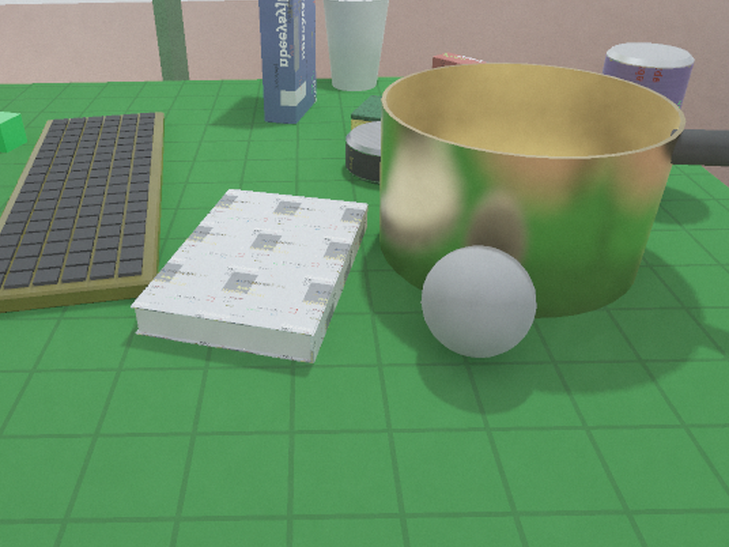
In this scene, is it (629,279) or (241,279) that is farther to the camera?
(629,279)

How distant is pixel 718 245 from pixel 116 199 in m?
0.486

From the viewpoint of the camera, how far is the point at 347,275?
480 mm

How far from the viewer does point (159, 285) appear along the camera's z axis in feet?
1.398

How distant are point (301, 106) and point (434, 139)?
0.383 meters

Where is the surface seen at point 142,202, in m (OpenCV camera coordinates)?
(-0.187, -0.060, 0.536)

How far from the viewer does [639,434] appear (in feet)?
1.195

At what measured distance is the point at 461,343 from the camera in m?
0.383

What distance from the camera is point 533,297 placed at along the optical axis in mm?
387

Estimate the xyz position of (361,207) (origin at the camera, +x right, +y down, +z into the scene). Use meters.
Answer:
(-0.003, -0.053, 0.526)

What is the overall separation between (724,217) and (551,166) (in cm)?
27.1

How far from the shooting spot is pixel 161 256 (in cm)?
49.7

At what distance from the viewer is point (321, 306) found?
0.412 m

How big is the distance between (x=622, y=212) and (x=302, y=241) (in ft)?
0.697

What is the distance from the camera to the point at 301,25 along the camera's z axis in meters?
0.708

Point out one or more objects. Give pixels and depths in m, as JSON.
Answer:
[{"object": "keyboard", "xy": [76, 219], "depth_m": 0.514}, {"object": "book", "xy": [257, 275], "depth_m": 0.439}]
